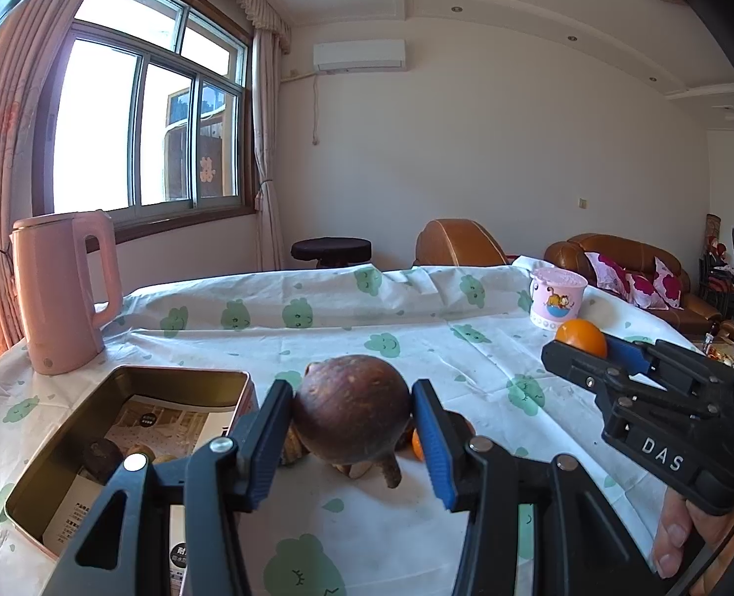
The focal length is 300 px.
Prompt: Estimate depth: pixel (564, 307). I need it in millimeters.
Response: Around 393 mm

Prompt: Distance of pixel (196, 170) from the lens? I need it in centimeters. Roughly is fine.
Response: Around 152 cm

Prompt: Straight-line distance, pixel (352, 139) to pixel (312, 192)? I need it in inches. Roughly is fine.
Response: Around 23 in

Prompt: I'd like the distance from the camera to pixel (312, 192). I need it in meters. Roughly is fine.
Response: Around 2.45 m

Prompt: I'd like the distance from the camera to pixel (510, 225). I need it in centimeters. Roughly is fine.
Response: Around 237 cm

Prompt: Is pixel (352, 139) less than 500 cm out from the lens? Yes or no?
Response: Yes

